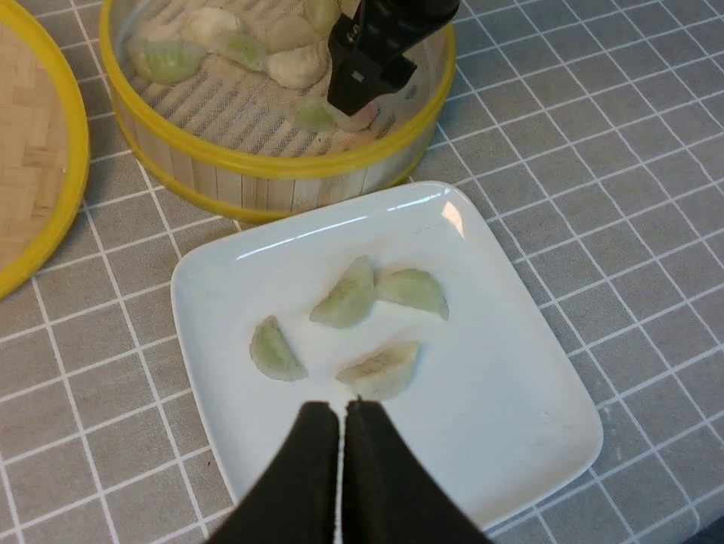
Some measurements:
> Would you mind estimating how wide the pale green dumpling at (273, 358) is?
26 millimetres
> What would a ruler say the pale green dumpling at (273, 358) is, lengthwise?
41 millimetres
